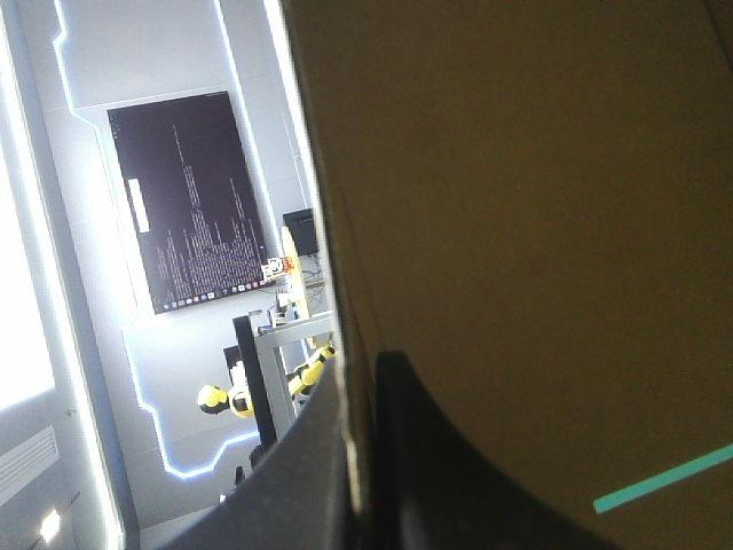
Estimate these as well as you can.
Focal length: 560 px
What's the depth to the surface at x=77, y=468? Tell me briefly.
I'd say 2.94 meters.

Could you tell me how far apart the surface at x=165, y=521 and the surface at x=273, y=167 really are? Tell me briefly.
About 2.15 meters, straight-line.

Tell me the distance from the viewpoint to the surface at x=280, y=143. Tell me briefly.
It's roughly 3.41 meters from the lens.

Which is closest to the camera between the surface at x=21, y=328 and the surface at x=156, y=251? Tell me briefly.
The closer one is the surface at x=21, y=328.

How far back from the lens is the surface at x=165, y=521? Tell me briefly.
Estimated at 3.29 meters.

